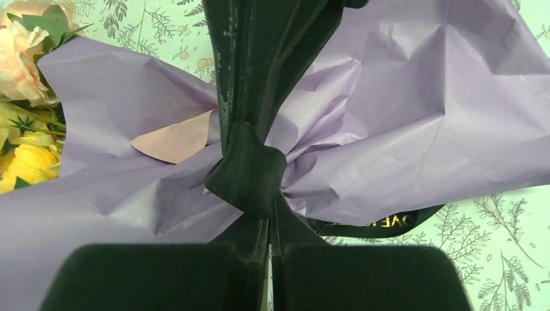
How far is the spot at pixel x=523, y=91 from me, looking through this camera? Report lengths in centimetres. The spot at pixel x=523, y=91 sits about 16.8 cm away.
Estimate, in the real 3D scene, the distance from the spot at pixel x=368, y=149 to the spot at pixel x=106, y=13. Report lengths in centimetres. Close to 34.1 cm.
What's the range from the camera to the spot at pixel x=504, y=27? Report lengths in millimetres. Maybe 168 mm.
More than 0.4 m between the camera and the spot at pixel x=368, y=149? Nope
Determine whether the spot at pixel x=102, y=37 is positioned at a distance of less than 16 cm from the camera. Nope
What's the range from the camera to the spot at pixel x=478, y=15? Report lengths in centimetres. 17.3 cm.
